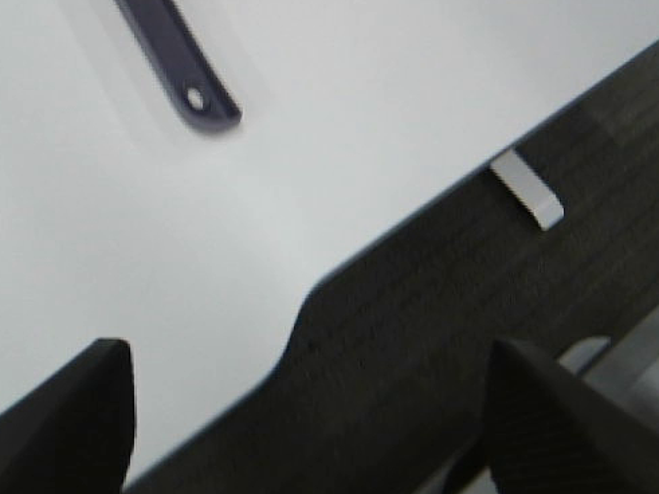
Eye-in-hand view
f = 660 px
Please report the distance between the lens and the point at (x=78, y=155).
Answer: 14.7 in, roughly.
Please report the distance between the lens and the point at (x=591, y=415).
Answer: 3.6 in, roughly.
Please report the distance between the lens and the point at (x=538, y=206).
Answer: 47.1 in, roughly.
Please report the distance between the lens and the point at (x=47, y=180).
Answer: 14.4 in, roughly.
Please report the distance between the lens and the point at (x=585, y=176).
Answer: 49.5 in, roughly.
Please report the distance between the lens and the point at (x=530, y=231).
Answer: 47.2 in, roughly.
